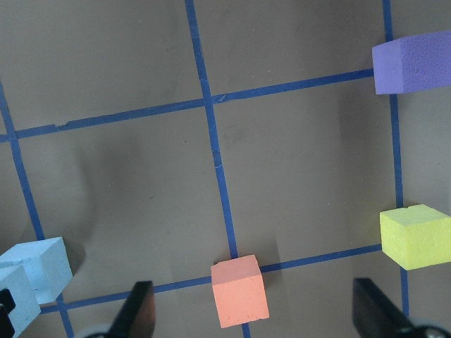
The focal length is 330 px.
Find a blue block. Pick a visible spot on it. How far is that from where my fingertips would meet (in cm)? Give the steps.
Where the fingertips would meet: at (251, 286), depth: about 16.0 cm
Blue block: at (43, 258), depth: about 38.1 cm
Ahead = object depth - fingertip depth = 38.1 - 16.0 = 22.1 cm
Right of the fingertips: about -22.6 cm
Down from the fingertips: about 4.7 cm
Straight-line distance = sqrt(ahead^2 + right^2 + down^2) = sqrt(22.1^2 + (-22.6)^2 + 4.7^2) = 32.0 cm
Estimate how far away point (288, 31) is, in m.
0.401
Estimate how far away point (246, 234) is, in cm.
44.8
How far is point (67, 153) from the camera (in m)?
0.413
